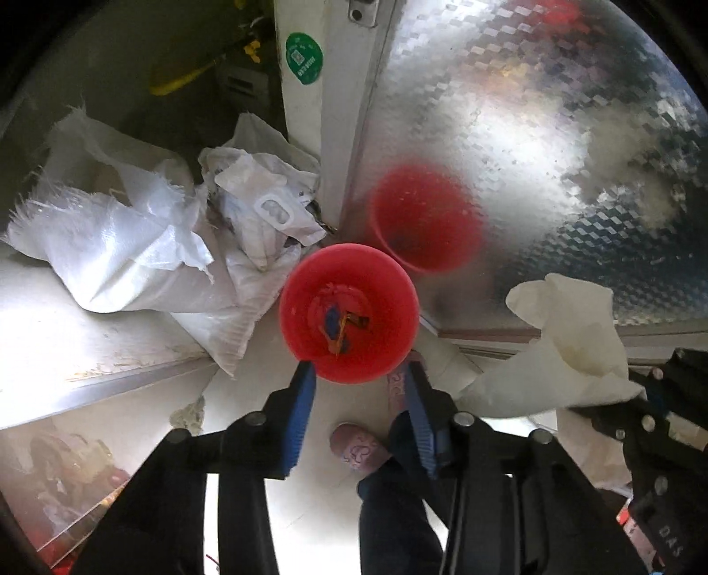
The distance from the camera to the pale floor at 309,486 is 22.9 inches.
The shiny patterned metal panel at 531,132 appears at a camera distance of 4.3 inches.
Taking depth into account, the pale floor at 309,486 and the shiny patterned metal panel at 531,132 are 31.3 inches apart.
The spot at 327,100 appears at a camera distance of 7.1 inches.
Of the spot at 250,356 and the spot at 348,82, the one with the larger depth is the spot at 250,356.
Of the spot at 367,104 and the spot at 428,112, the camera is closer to the spot at 428,112.
